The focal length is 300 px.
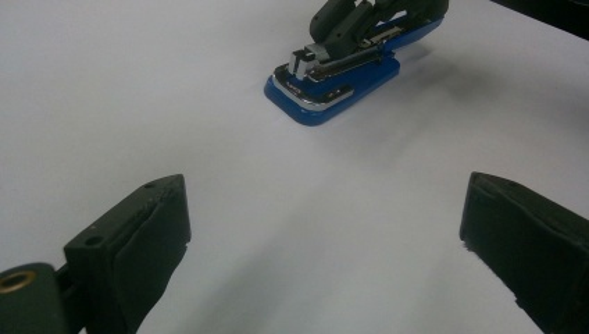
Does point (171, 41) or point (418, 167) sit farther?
point (171, 41)

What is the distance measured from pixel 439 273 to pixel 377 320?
0.156 feet

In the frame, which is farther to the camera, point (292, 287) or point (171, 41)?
point (171, 41)

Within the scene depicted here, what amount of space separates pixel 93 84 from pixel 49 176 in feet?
0.268

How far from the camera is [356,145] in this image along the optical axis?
216 mm

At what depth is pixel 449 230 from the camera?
0.183 metres

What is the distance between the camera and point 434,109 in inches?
10.33

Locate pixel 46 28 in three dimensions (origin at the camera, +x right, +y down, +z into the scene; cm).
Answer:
(-20.0, -11.2, 24.1)

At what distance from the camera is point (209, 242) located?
15.2 centimetres

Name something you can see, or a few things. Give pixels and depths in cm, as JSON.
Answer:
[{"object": "stapler", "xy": [327, 86], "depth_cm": 22.6}]

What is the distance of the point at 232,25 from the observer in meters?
0.296

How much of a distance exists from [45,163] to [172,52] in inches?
5.22

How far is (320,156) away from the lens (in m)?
0.203

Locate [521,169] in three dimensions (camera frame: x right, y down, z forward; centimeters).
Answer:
(17.6, 0.1, 23.2)

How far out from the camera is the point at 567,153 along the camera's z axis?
10.03 inches

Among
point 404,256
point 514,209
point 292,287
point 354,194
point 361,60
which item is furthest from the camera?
point 361,60

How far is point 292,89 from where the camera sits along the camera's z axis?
218mm
